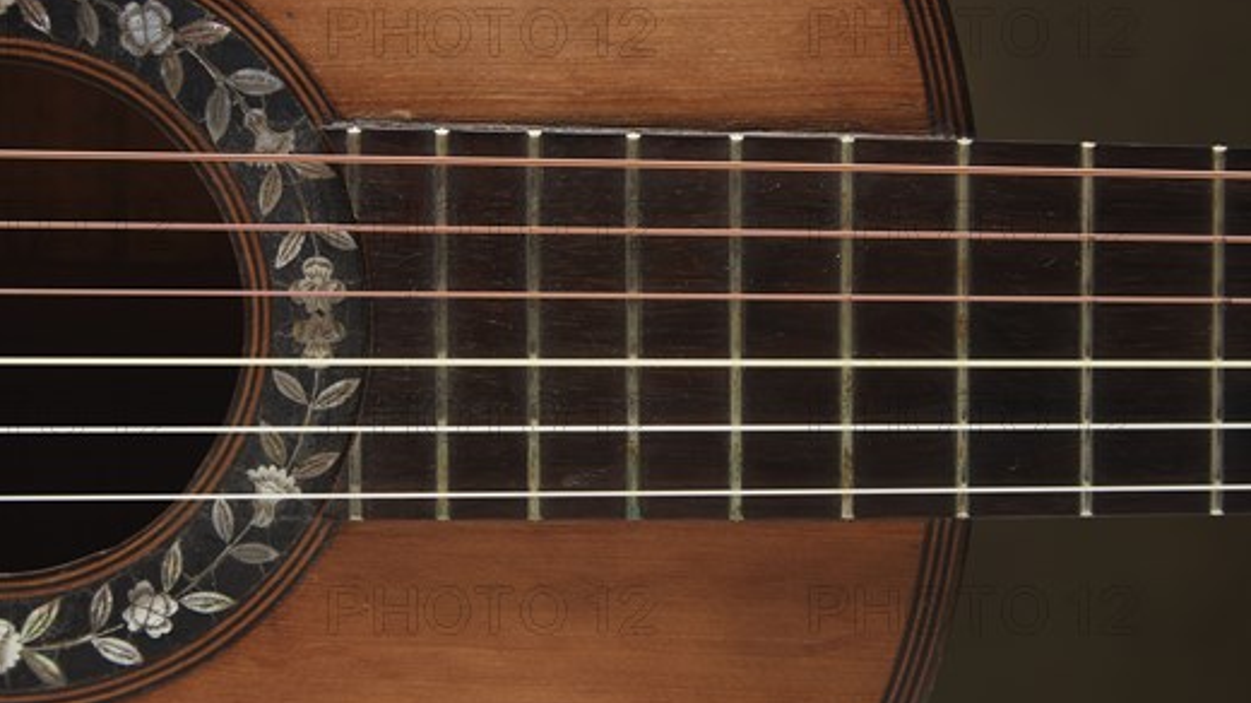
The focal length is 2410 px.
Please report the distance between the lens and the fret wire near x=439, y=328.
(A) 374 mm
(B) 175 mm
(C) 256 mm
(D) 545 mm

A

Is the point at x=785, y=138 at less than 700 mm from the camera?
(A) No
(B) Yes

B

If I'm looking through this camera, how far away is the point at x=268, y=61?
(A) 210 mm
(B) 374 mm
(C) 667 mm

B

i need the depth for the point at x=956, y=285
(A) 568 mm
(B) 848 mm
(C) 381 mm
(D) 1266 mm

C

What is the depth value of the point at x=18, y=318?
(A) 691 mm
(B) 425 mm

B

